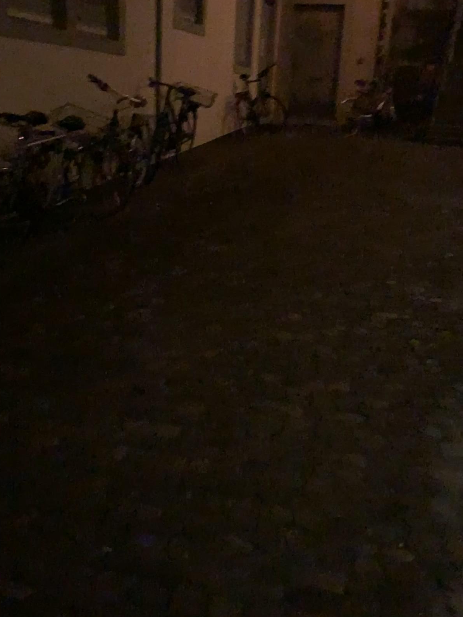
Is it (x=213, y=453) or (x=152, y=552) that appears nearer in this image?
(x=152, y=552)

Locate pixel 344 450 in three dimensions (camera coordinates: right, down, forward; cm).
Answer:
(42, 53, 232)

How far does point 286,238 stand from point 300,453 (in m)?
2.85

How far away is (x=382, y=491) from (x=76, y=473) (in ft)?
3.49

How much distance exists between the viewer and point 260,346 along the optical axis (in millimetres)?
3136

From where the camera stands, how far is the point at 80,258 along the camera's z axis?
444 centimetres

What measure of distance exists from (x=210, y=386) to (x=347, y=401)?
60 cm

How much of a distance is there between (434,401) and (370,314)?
0.93 m

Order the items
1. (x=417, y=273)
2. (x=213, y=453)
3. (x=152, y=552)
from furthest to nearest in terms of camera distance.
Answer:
(x=417, y=273) → (x=213, y=453) → (x=152, y=552)

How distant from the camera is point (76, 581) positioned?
1.77 metres

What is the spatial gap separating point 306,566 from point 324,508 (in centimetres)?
26

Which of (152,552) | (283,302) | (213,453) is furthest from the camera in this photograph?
(283,302)

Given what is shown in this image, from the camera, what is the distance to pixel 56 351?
3094mm

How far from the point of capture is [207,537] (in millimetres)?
1912

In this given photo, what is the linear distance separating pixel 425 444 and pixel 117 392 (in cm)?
130

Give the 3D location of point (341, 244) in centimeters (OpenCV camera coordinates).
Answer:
(86, -50, 479)

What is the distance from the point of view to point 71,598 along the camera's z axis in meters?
1.72

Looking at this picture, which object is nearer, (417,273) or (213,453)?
(213,453)

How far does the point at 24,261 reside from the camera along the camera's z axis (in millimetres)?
4384

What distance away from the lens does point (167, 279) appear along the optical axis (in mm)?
4063

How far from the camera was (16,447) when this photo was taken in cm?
236

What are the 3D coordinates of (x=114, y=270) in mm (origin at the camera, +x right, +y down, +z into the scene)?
(-795, -259, 4215)
